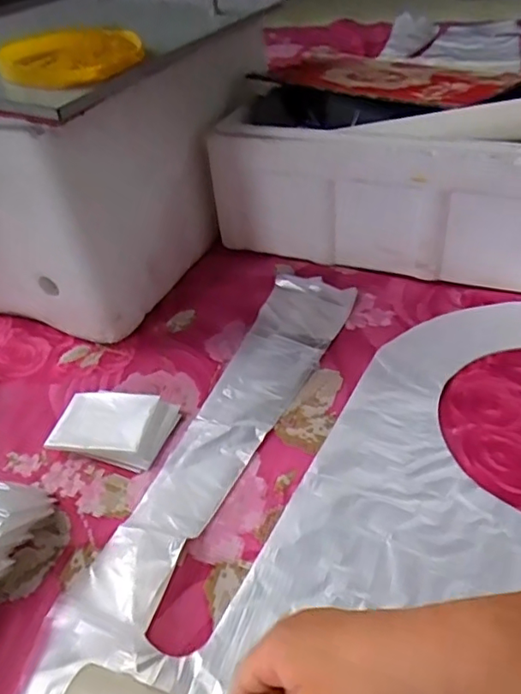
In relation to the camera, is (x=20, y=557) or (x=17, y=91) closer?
(x=20, y=557)

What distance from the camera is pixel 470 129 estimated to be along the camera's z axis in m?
0.53

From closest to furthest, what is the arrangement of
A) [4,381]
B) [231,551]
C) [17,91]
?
[231,551], [17,91], [4,381]

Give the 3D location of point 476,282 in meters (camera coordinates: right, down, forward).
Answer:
(0.230, -0.069, 0.603)

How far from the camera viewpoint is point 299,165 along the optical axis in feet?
1.93

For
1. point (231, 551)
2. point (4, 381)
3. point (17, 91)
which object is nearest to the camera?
point (231, 551)

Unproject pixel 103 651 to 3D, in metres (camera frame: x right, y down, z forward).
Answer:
(-0.099, 0.191, 0.362)

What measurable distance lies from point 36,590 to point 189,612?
0.11 metres

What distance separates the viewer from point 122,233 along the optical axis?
1.832 feet

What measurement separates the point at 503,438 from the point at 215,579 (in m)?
0.25

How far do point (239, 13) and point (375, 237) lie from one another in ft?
1.03

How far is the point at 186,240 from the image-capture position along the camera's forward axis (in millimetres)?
659

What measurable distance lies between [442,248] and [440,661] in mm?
425

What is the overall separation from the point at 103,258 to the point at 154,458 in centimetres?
19.8

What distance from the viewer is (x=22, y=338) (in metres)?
0.61

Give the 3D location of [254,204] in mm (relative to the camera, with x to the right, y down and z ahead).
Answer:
(-7, -163, 645)

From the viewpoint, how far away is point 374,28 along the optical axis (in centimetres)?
152.5

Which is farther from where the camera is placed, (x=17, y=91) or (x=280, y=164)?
(x=280, y=164)

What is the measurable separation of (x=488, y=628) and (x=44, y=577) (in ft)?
0.98

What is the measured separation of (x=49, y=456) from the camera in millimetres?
488

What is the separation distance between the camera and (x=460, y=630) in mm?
257

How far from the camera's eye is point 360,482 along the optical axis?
0.44 metres

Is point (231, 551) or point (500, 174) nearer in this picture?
point (231, 551)
